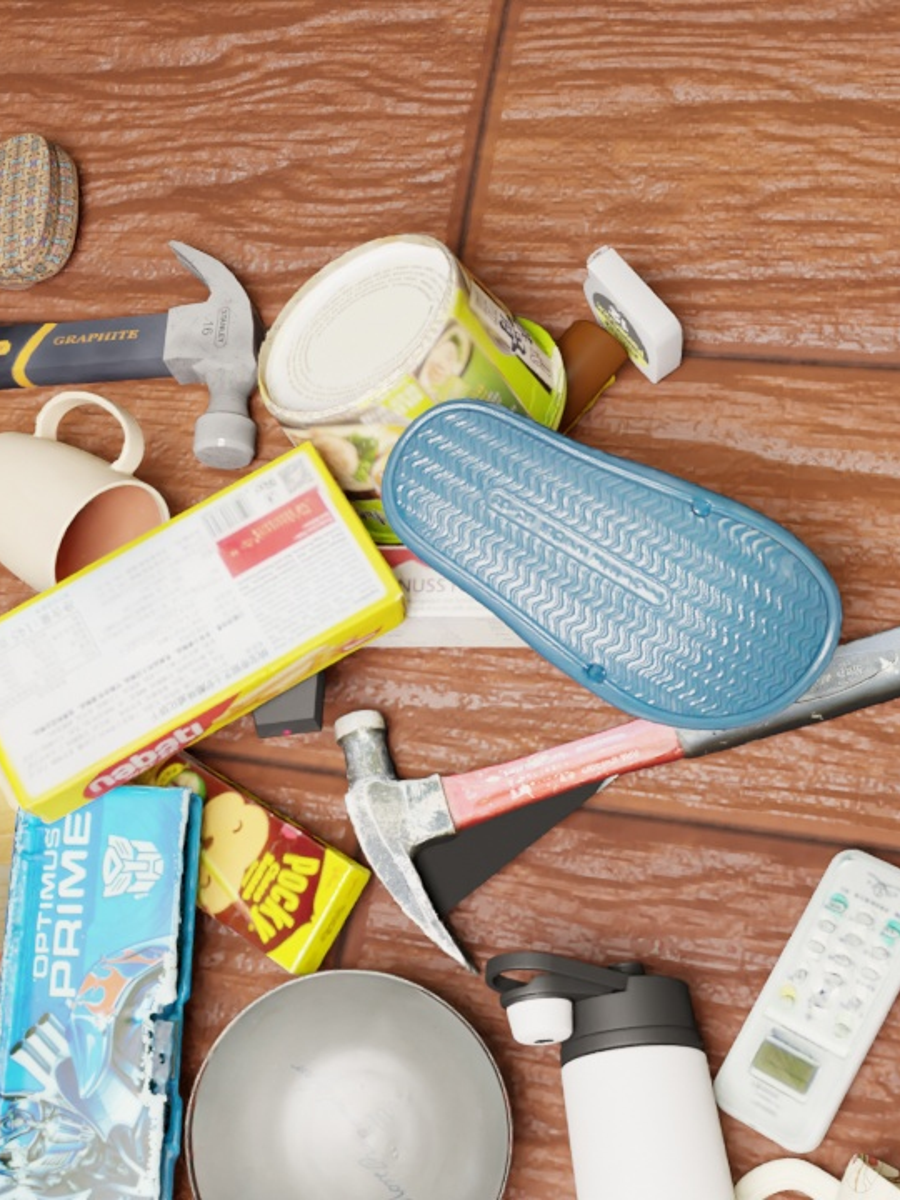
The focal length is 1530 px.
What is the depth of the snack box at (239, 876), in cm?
77.7
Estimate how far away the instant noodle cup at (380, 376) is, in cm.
77.8
